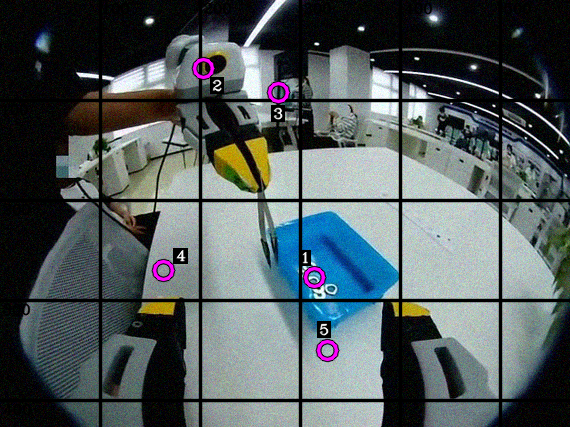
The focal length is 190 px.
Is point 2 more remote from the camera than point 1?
no
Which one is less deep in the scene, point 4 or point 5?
point 5
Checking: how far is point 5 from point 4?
282 mm
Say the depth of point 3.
1591 mm
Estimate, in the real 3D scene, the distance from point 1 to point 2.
299 mm
